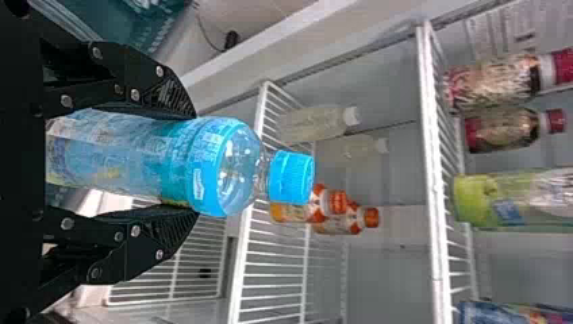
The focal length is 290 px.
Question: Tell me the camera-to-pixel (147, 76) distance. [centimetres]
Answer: 14.2

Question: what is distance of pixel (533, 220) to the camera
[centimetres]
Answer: 30.3

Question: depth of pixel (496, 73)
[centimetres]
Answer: 34.0

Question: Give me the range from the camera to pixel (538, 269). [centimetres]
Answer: 49.5

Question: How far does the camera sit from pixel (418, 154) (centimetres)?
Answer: 67.3

